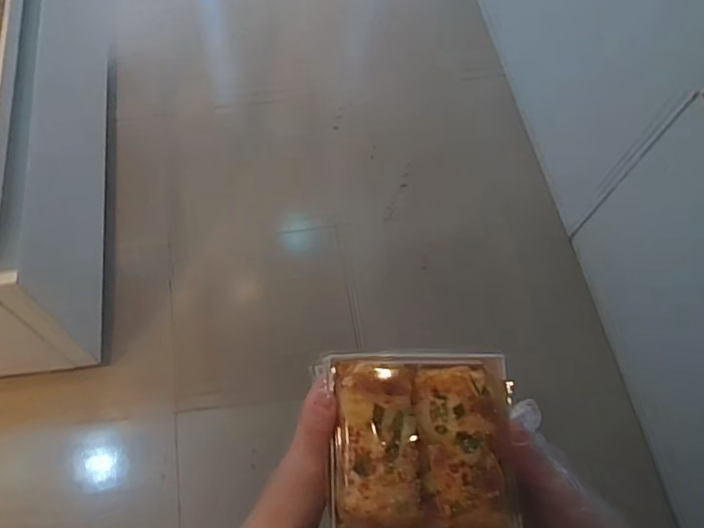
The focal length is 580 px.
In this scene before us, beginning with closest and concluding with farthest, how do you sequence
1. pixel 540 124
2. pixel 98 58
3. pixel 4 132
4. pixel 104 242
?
pixel 4 132, pixel 104 242, pixel 98 58, pixel 540 124

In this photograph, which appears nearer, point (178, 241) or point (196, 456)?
point (196, 456)

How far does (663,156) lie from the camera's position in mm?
1332

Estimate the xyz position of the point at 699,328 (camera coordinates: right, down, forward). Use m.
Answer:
(0.682, 0.133, 1.295)

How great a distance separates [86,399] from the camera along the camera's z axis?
142.2 centimetres

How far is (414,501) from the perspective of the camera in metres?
0.377

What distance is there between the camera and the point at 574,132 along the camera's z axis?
1.675 meters

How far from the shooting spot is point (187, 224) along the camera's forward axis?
1590mm

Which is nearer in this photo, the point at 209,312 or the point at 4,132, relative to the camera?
the point at 4,132

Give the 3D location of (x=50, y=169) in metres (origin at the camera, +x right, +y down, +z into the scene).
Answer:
(-0.716, -0.224, 1.279)

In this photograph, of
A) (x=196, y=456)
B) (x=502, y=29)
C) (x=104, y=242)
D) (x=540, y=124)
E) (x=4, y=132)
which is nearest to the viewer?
(x=4, y=132)

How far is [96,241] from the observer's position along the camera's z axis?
4.709 feet

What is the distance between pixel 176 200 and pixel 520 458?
1395mm

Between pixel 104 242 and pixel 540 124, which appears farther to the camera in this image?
pixel 540 124

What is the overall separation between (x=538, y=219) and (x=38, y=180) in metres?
1.341

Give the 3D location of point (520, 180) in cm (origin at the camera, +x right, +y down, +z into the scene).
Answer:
(47.4, -24.2, 180.8)

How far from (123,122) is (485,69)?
121.9 cm

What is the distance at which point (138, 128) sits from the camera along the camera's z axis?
1765 millimetres

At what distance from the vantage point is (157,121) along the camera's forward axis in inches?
71.29

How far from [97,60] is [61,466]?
1.162 m

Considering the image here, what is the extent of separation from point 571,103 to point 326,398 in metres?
1.547

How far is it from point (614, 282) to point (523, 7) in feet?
3.252

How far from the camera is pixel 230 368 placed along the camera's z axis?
157.5 centimetres
